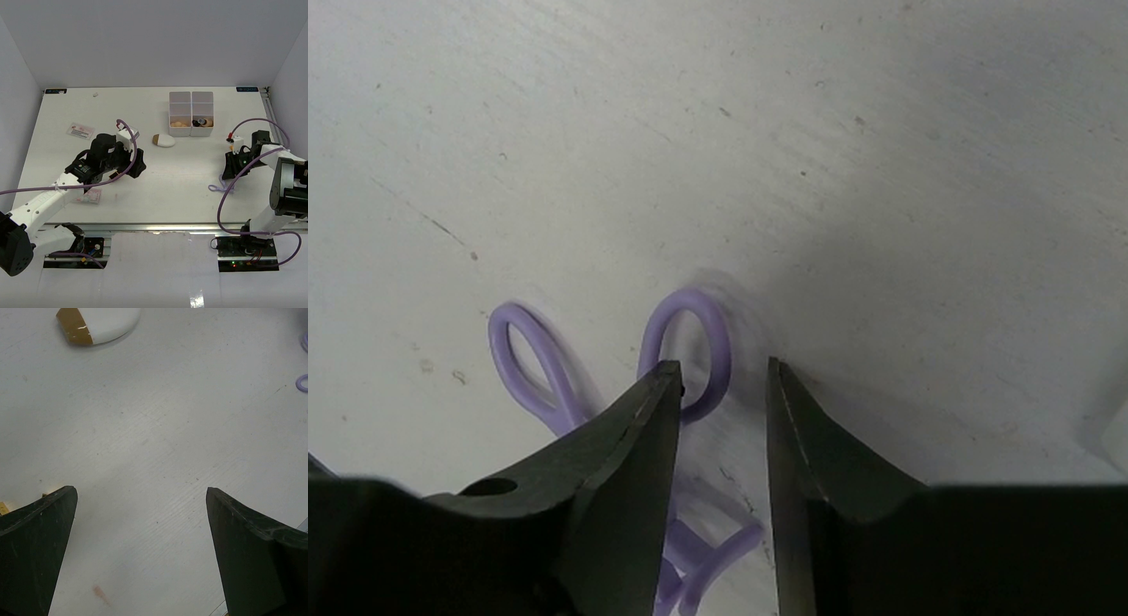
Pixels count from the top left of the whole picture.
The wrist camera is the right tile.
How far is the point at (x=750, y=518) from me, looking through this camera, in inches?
6.8 inches.
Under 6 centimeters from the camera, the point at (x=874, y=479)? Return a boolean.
False
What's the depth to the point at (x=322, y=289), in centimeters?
22.3 centimeters.
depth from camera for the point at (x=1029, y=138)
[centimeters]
10.5 centimeters.
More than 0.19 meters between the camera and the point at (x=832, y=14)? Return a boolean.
False
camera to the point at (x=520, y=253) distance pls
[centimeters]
17.3 centimeters.
